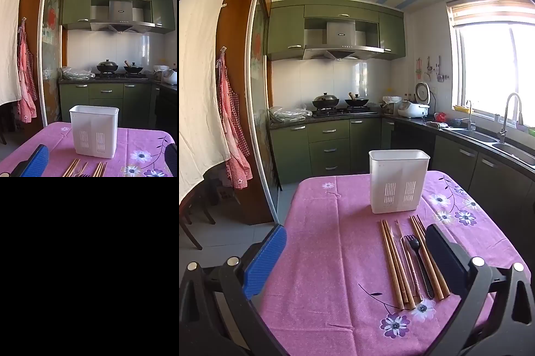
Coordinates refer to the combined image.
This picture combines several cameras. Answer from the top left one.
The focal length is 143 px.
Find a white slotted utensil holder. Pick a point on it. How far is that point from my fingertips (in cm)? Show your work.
Where the fingertips would meet: at (106, 146), depth ≈ 12.9 cm
White slotted utensil holder: at (94, 132), depth ≈ 41.6 cm
Ahead = object depth - fingertip depth = 41.6 - 12.9 = 28.7 cm
Right of the fingertips ≈ -3.1 cm
Down from the fingertips ≈ 4.0 cm
Distance = √(ahead² + right² + down²) = √(28.7² + (-3.1)² + 4.0²) = 29.1 cm
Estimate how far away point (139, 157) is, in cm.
44.2
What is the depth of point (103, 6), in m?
1.993
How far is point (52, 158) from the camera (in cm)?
43.3
